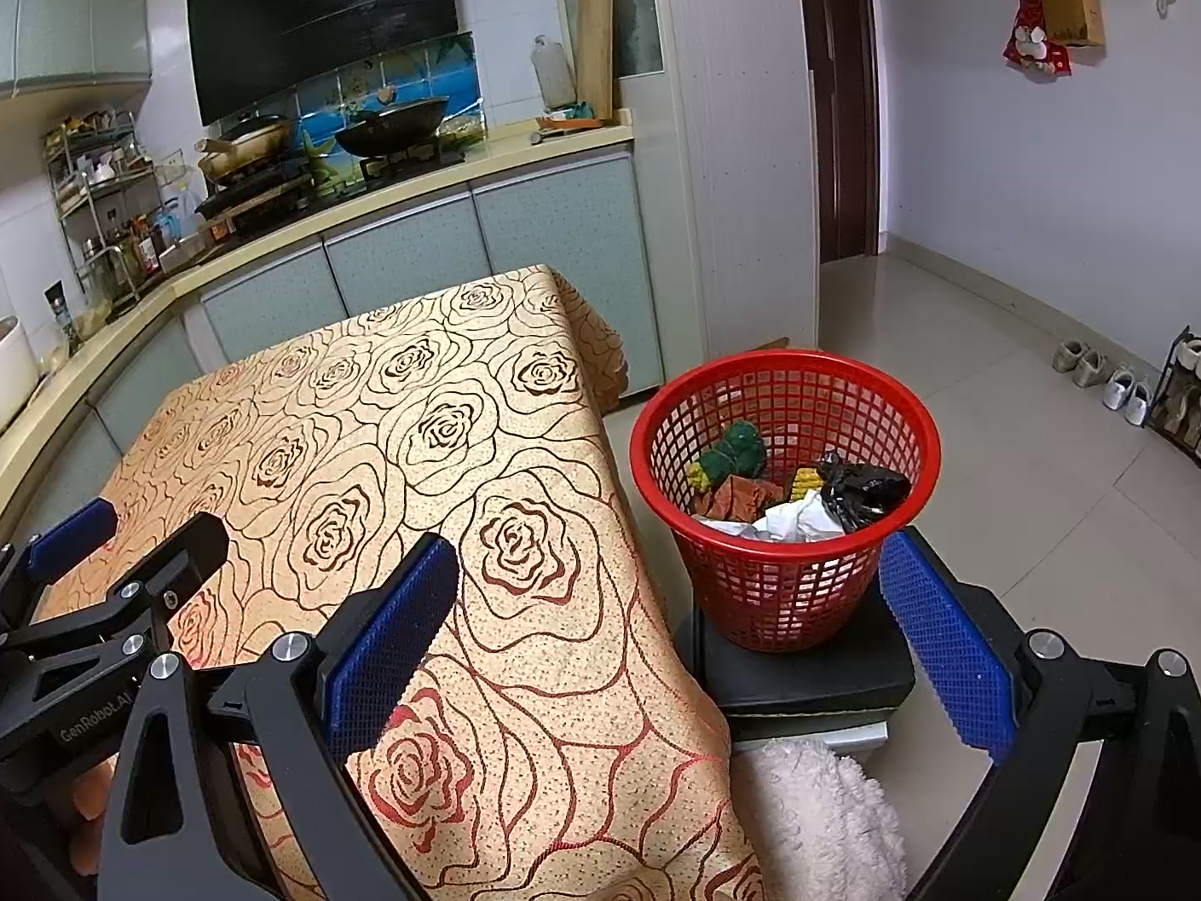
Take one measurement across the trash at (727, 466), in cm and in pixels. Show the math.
Real size ~ 6.7 cm
Endpoints: (700, 493), (759, 436)
Size in pixels = sqrt((759 - 700)**2 + (493 - 436)**2) = 82 px
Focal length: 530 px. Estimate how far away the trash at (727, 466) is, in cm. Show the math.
Depth = focal length * real size / size in pixels = 530 * 6.7 / 82 = 43.3 cm
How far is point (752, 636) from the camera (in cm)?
37.3
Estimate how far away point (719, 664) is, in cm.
39.0
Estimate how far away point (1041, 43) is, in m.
1.075
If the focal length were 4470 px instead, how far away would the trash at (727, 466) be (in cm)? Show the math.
Depth = focal length * real size / size in pixels = 4470 * 6.7 / 82 = 365.2 cm
